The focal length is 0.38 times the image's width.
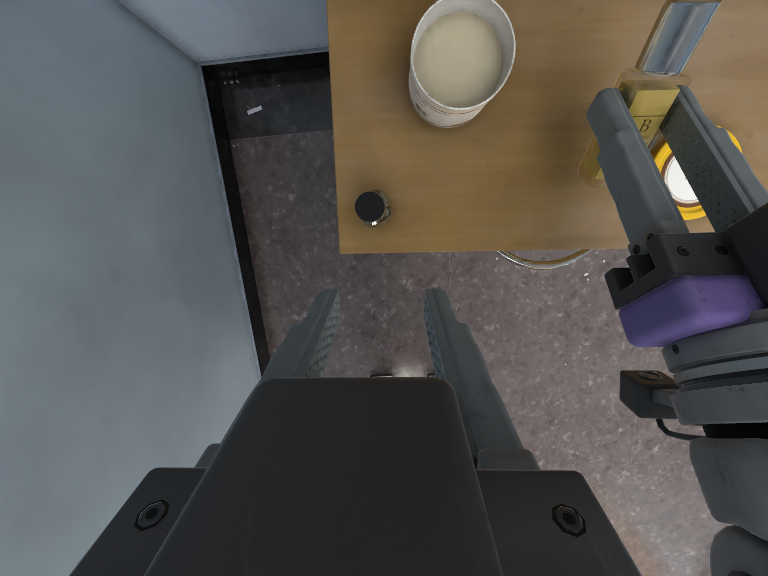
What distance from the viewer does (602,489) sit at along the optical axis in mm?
1219

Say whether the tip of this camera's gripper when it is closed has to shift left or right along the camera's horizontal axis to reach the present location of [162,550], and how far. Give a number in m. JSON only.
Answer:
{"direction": "left", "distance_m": 0.019}

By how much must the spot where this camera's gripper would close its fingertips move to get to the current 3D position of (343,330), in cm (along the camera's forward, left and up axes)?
(93.0, 14.0, -13.9)

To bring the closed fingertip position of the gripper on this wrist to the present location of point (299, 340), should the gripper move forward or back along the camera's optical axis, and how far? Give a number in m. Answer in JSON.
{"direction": "back", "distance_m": 0.049}

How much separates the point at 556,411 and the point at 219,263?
4.031ft

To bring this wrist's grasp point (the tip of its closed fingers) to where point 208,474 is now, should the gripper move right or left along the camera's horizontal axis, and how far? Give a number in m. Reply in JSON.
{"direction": "left", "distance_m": 0.018}

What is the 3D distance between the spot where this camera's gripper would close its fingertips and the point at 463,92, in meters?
0.157

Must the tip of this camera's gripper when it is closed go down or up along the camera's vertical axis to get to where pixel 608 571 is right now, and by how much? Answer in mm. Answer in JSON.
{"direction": "down", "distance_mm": 31}

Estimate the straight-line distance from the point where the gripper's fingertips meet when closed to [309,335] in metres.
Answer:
0.055

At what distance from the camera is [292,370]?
0.102 m

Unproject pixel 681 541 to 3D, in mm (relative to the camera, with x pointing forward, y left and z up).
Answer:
(1265, -1190, -1014)

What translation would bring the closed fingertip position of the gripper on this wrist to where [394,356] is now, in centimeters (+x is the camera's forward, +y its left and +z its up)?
(94.8, -3.8, -23.4)

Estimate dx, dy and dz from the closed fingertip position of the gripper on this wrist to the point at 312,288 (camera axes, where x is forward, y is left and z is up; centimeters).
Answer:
(89.9, 24.0, 0.7)

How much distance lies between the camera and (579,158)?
0.251 m

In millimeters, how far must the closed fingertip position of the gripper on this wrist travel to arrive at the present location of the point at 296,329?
54

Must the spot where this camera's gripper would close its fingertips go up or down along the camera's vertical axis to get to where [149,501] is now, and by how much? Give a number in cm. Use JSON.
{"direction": "down", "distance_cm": 2.8}

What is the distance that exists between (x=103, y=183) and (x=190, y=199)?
0.765 ft

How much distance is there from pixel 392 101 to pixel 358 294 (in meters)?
0.845

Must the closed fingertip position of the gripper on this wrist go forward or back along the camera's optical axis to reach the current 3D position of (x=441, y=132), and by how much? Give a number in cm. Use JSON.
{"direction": "forward", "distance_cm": 8.1}

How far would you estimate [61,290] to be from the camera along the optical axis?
18.03 inches
